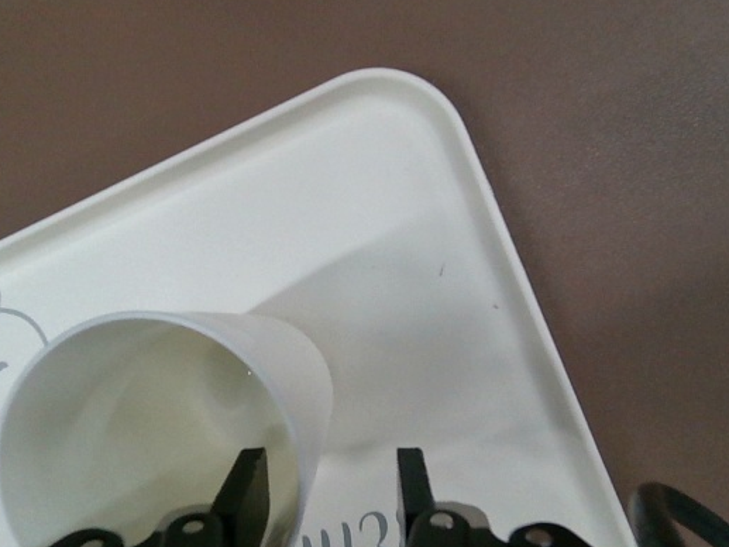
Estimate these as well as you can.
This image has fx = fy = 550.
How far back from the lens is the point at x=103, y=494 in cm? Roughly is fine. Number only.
15

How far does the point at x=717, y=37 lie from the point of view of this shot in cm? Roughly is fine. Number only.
18

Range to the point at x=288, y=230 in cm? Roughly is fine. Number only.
20

